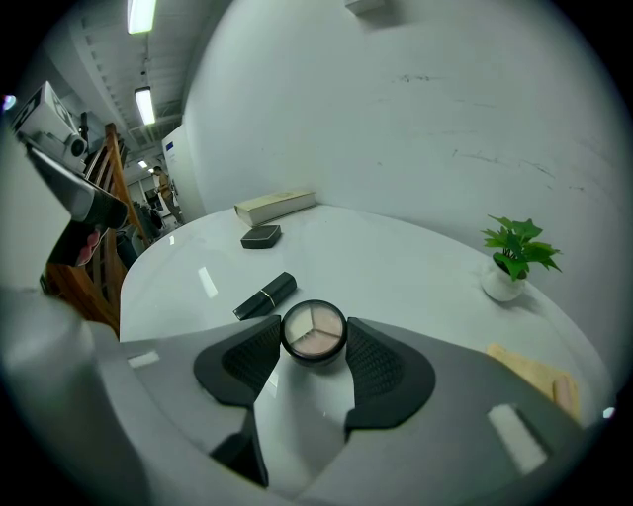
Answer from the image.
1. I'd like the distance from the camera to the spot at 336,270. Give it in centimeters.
20.2 cm
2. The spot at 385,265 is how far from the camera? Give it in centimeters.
20.1 cm
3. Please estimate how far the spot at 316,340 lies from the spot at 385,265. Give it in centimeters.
15.1 cm
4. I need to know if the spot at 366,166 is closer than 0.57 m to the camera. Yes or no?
yes
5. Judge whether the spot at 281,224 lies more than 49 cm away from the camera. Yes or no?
no
